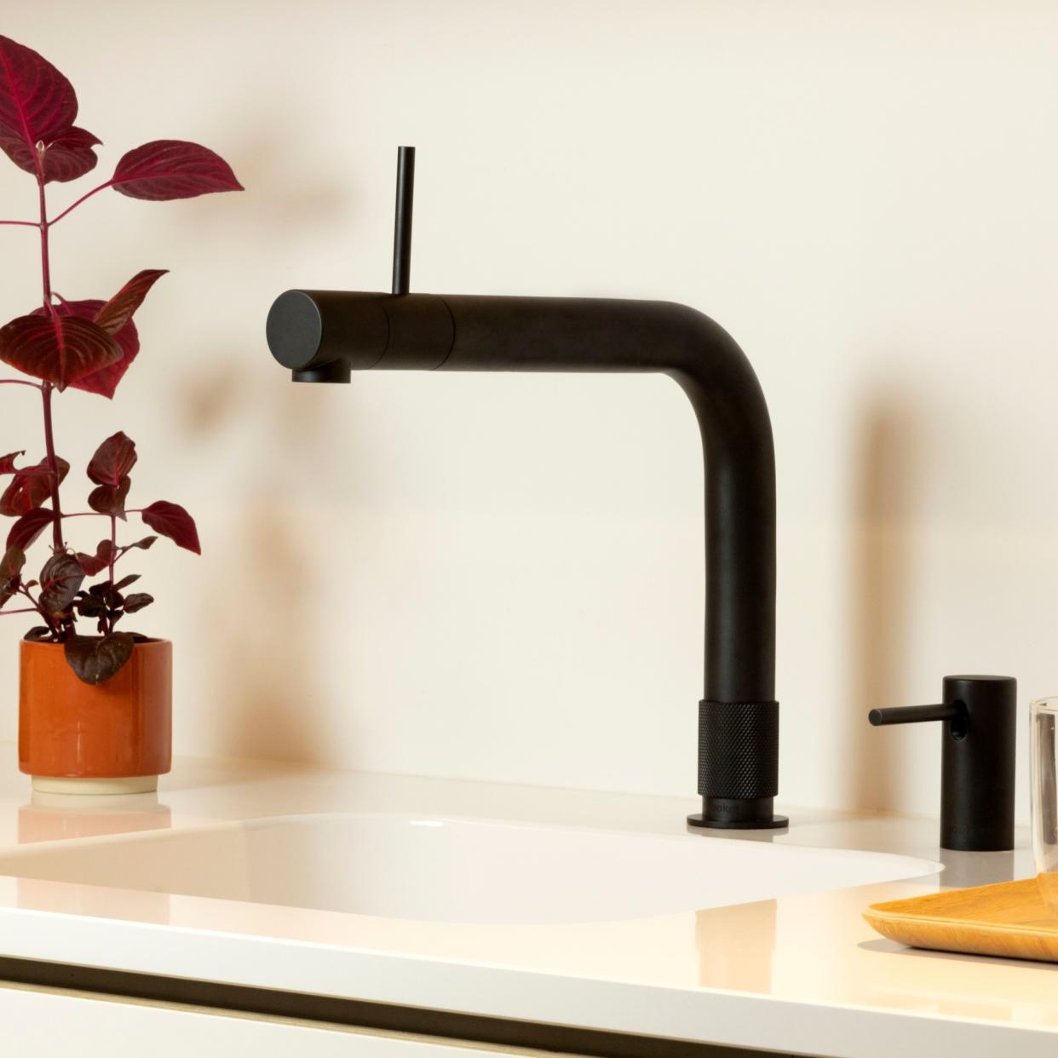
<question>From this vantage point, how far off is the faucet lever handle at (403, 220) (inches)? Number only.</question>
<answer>54.5</answer>
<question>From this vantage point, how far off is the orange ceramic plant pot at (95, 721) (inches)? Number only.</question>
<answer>60.7</answer>
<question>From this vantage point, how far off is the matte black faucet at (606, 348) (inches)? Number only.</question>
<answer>55.2</answer>
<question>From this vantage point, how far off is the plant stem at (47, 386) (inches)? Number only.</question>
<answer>62.7</answer>
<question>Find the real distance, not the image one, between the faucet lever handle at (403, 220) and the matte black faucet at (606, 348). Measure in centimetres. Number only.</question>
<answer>11.6</answer>
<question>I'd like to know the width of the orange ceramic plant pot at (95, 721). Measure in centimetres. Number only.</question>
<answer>8.3</answer>
